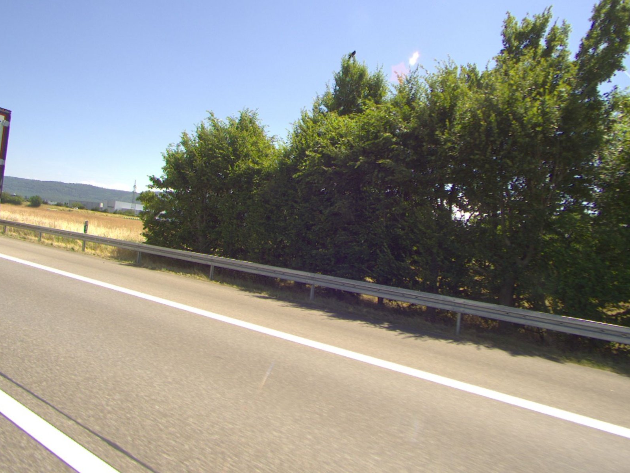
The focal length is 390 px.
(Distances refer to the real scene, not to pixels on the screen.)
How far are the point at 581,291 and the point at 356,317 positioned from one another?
17.5ft

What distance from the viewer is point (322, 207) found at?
13018 millimetres

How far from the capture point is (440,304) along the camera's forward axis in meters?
8.95

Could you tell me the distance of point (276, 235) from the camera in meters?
13.5

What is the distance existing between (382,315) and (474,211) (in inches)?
211

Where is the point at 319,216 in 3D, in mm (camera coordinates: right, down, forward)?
(139, -641, 13023)

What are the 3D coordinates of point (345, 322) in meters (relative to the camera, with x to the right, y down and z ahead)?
(0.64, 1.76, 8.19)

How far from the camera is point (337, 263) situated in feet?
43.4

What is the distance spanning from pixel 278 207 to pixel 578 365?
10.1m

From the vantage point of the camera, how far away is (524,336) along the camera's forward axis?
31.7 feet

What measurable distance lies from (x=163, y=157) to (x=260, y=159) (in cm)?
489

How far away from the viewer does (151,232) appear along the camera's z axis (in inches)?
667

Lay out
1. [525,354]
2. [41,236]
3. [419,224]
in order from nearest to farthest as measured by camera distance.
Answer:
1. [525,354]
2. [419,224]
3. [41,236]

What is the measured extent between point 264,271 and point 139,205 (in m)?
9.53

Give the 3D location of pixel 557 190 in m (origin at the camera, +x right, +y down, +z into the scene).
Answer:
(6.09, -1.10, 9.73)

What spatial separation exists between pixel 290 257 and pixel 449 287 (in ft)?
18.2

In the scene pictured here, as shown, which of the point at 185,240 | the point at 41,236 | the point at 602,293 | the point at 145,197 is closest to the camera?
the point at 602,293

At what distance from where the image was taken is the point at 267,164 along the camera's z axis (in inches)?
618

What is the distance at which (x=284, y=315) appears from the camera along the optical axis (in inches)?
323

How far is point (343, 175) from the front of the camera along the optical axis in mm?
13007

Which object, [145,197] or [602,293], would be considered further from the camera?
[145,197]

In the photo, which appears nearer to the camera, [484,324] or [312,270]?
[484,324]

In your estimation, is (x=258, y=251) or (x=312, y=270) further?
(x=258, y=251)
